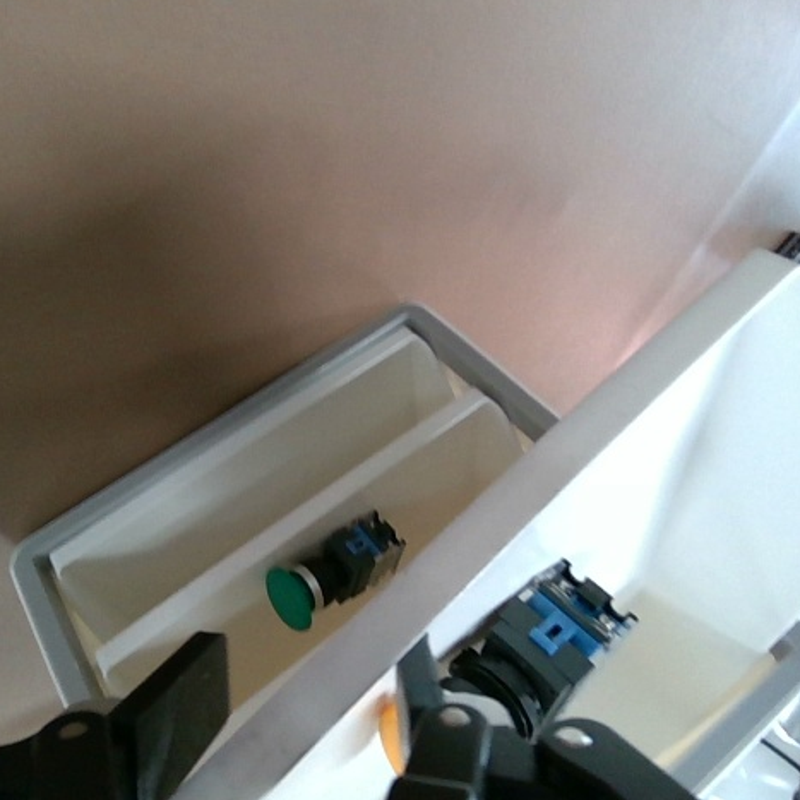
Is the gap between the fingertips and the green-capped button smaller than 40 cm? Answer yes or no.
yes

